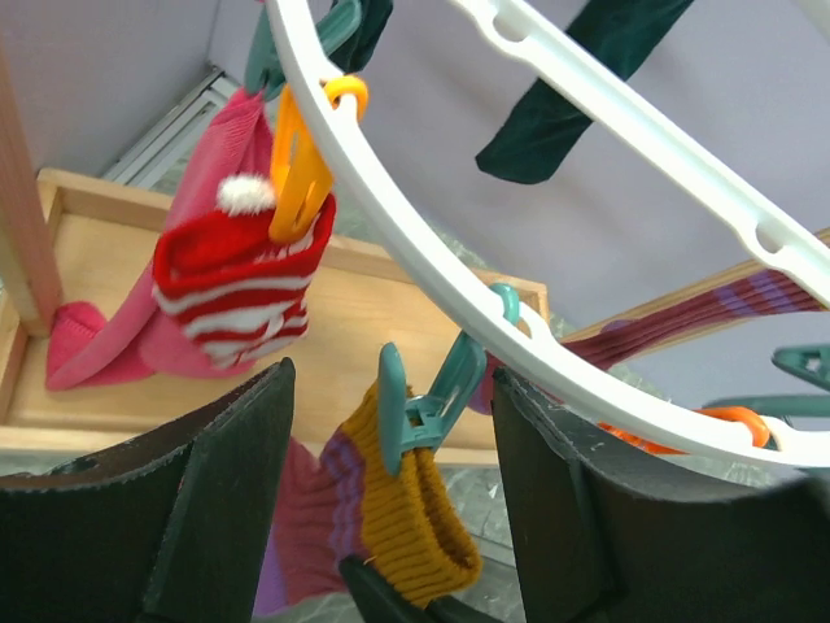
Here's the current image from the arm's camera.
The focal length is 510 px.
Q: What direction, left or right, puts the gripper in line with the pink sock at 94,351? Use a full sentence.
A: In the photo, the pink sock at 94,351 is found to the left of the gripper.
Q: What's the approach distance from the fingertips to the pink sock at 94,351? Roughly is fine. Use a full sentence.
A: Only counting the approach direction, the pink sock at 94,351 is forward of the fingertip plane by 13 centimeters.
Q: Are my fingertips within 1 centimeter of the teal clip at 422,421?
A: Nope.
